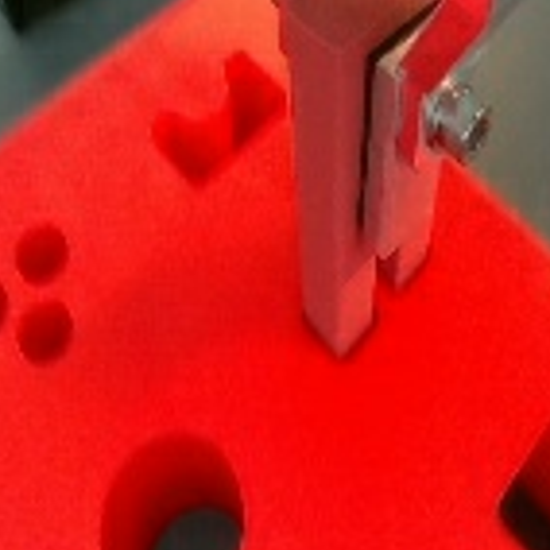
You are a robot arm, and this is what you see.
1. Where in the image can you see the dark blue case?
I can't find the dark blue case in this picture.
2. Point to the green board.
I can't spot any green board.
